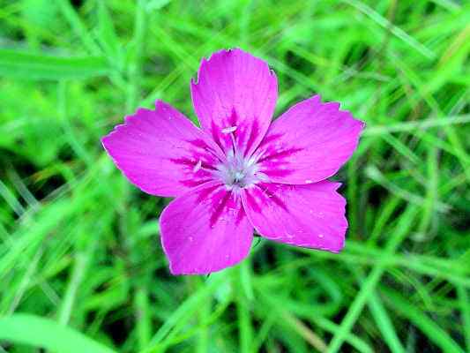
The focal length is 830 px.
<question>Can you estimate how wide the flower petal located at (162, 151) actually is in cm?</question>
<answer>About 1.0 cm</answer>
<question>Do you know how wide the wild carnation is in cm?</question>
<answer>About 2.5 cm</answer>
